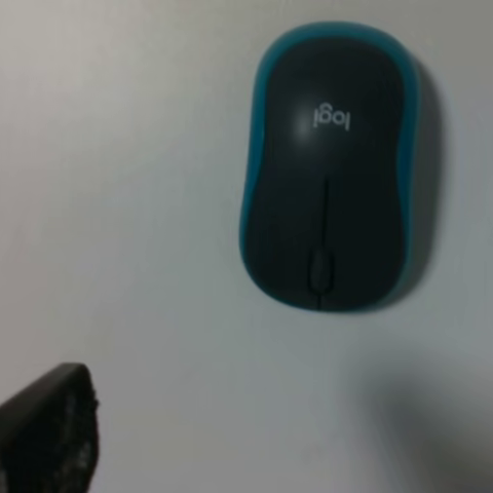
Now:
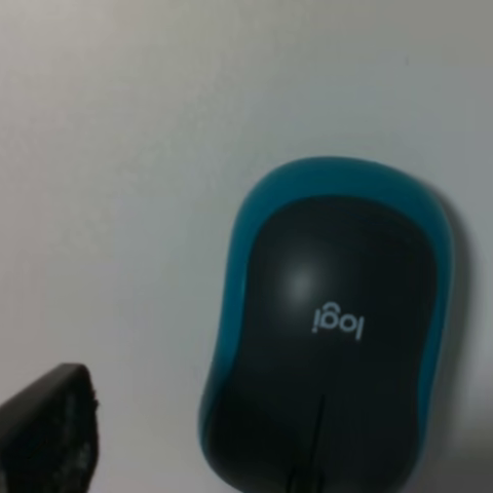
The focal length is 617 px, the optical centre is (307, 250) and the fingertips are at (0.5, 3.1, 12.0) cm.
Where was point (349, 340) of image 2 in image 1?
[341, 131]
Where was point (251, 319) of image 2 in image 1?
[270, 131]
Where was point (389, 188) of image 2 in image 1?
[365, 32]
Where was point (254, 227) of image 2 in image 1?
[267, 68]
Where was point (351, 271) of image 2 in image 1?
[338, 80]
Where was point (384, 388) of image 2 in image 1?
[370, 168]
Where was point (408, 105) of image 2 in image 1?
out of view
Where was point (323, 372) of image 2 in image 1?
[323, 158]
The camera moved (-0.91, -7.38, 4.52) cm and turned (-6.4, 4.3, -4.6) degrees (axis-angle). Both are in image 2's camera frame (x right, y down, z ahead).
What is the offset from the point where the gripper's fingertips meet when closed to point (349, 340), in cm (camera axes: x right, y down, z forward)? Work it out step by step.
In image 1: (341, 131)
Lens distortion: small
With the camera's turn undone = (341, 131) rotated by (6.4, -4.3, 4.6) degrees = (307, 59)
Parallax in y = 59 − 340 = -281 px
Pixels from centre = 59 − 250 = -191 px
Depth = (focal length × move down − pixels from centre × move ahead) / parallax = (617 × (-7.38) − (-191) × 4.52) / (-281) = (-4553.46 − (-863.32)) / (-281) = -3690.14 / (-281) = 13.1 cm
Right of the camera = (x − centre x) × depth / focal length = (349 − 307) × 13.1 / 617 = 0.9 cm
Down from the camera = (y − centre y) × depth / focal length = (340 − 250) × 13.1 / 617 = 1.9 cm
Offset = (right, down, depth) − fingertips = (0.9, 1.9, 13.1) − (0.5, 3.1, 12.0) = (0.4, -1.2, 1.1) cm
Between the fingers? maybe
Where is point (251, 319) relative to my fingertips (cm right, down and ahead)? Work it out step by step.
In image 1: (270, 131)
Lens distortion: small
With the camera's turn undone = (270, 131) rotated by (6.4, -4.3, 4.6) degrees = (234, 52)
Parallax in y = 52 − 319 = -267 px
Pixels from centre = 52 − 250 = -198 px
Depth = (focal length × move down − pixels from centre × move ahead) / parallax = (617 × (-7.38) − (-198) × 4.52) / (-267) = (-4553.46 − (-894.96)) / (-267) = -3658.5 / (-267) = 13.7 cm
Right of the camera = (x − centre x) × depth / focal length = (251 − 307) × 13.7 / 617 = -1.2 cm
Down from the camera = (y − centre y) × depth / focal length = (319 − 250) × 13.7 / 617 = 1.5 cm
Offset = (right, down, depth) − fingertips = (-1.2, 1.5, 13.7) − (0.5, 3.1, 12.0) = (-1.7, -1.6, 1.7) cm
Between the fingers? no
